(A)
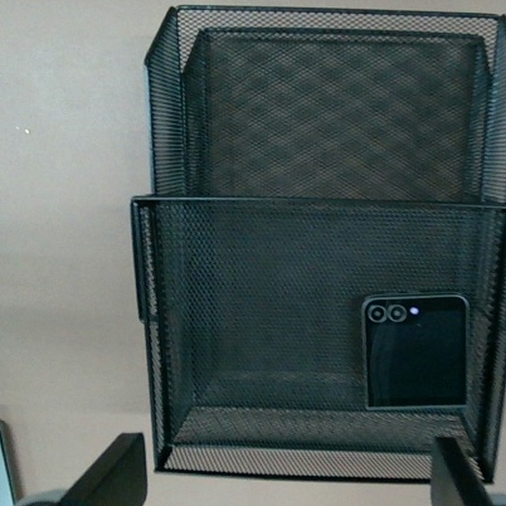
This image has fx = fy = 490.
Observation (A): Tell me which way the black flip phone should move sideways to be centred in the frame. Left
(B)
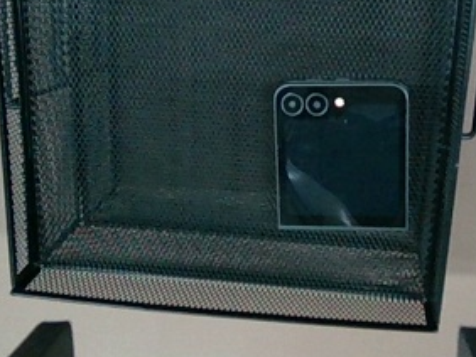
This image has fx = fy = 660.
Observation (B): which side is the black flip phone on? Right
